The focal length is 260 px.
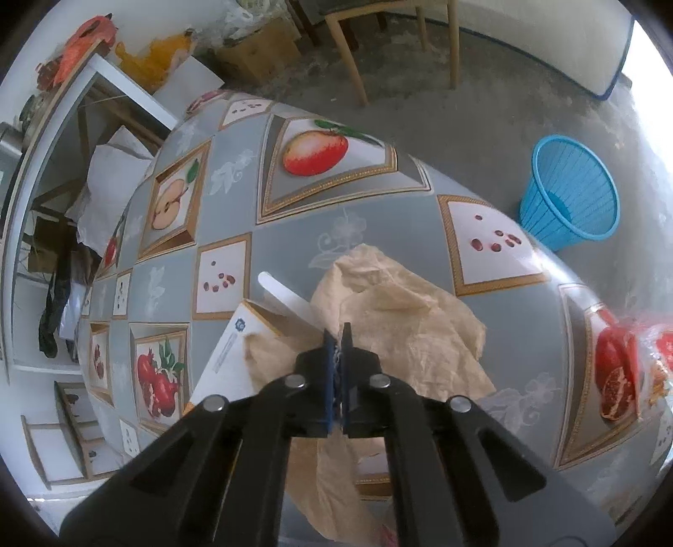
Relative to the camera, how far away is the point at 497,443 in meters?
0.048

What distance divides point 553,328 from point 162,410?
352 mm

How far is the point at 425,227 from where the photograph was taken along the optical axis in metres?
0.157

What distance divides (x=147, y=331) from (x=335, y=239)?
23.9 cm

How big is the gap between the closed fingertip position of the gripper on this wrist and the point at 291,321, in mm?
36

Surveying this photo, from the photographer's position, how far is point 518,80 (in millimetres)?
621

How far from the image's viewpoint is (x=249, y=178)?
218 mm

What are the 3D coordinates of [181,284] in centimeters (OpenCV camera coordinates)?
(-15.5, 1.5, 22.2)

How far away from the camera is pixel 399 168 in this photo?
0.582 ft

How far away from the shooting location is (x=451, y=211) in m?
0.155

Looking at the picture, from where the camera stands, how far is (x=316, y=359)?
0.310 ft

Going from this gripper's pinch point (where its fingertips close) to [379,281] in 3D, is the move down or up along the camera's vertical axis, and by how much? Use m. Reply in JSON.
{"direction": "up", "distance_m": 0.028}

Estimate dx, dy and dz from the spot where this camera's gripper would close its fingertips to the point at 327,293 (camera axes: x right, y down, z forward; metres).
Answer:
(-0.005, -0.022, 0.001)

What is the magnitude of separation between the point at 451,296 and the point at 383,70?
1.059 m

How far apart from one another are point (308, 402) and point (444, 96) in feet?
3.191

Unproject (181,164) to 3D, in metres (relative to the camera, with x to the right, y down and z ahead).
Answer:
(-0.204, -0.136, 0.274)

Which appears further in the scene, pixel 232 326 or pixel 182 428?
pixel 232 326

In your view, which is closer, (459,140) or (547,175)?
(547,175)

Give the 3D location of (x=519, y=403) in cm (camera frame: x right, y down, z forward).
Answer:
(11.1, 8.3, 11.4)

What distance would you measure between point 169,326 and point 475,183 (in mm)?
736

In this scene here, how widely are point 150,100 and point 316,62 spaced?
0.856m

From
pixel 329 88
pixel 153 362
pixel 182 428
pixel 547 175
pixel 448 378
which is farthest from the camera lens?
pixel 329 88

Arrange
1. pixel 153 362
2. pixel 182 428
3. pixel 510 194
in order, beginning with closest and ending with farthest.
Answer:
pixel 182 428, pixel 153 362, pixel 510 194

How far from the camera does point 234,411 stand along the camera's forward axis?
0.067 metres

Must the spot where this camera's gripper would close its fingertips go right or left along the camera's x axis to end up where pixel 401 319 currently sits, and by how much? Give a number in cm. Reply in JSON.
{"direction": "right", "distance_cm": 3.2}

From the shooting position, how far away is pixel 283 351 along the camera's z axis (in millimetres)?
133

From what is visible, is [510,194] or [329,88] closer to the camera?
[510,194]
